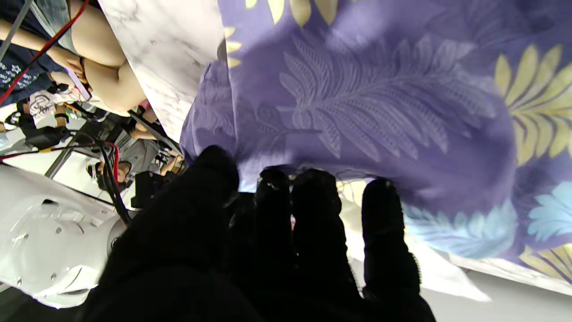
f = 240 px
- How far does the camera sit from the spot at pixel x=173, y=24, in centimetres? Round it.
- 22 cm
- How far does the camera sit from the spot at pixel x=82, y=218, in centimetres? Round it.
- 26 cm
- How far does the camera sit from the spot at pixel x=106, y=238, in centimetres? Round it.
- 24 cm
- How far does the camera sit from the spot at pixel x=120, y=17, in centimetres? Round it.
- 25 cm
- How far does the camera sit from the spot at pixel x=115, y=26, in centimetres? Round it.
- 27 cm
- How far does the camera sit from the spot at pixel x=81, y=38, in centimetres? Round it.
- 81 cm
